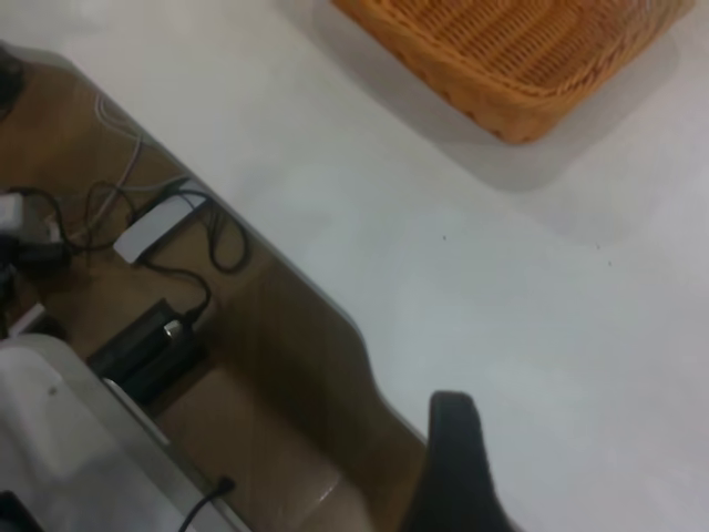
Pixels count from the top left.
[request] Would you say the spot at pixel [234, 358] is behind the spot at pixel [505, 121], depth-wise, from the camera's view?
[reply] Yes.
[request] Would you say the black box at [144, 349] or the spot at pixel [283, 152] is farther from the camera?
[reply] black box at [144, 349]
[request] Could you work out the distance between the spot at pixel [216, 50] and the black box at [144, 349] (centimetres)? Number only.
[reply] 80.7
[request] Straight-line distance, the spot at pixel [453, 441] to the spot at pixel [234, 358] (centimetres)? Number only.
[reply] 121.3
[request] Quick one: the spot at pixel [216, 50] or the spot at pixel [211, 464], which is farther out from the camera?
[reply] spot at pixel [211, 464]
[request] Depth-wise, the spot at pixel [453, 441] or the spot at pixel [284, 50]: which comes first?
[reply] spot at pixel [453, 441]
